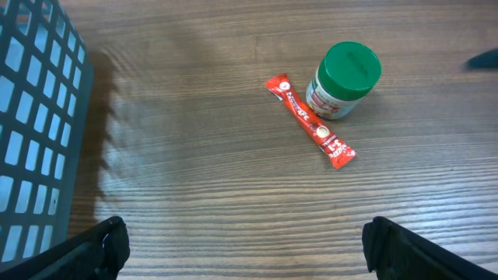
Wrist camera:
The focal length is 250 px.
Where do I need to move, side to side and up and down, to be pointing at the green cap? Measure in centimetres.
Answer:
I'd say 11.4 cm to the right and 2.0 cm up.
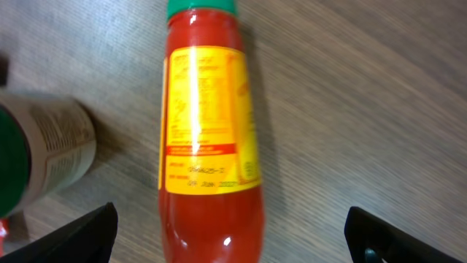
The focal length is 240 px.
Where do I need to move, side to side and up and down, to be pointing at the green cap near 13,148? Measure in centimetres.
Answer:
I'd say 9.3 cm to the left and 2.3 cm up.
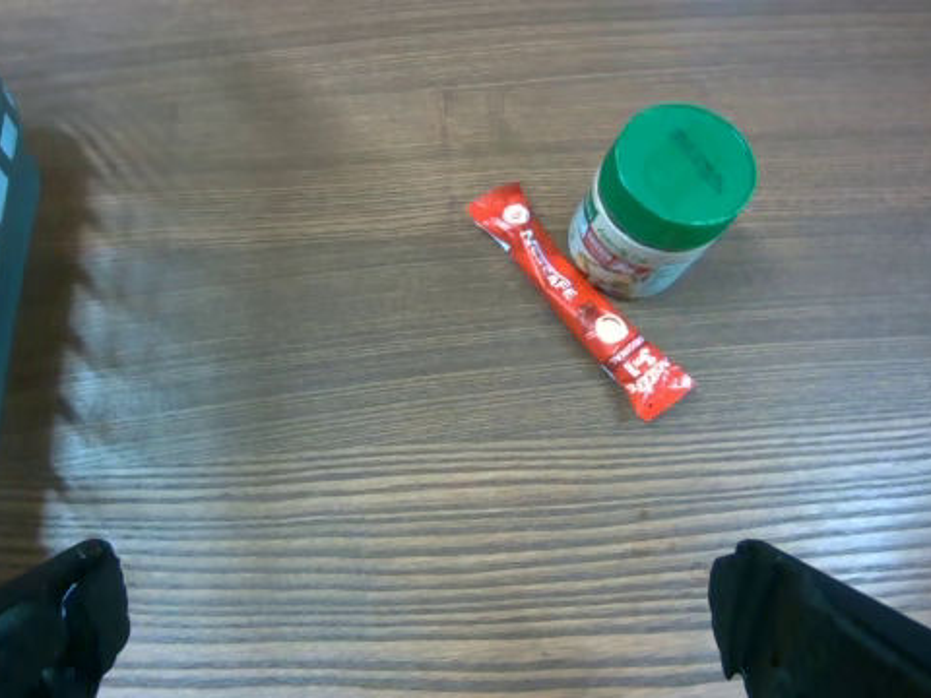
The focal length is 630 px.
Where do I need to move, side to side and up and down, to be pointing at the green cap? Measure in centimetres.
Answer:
I'd say 11.4 cm to the right and 2.0 cm up.
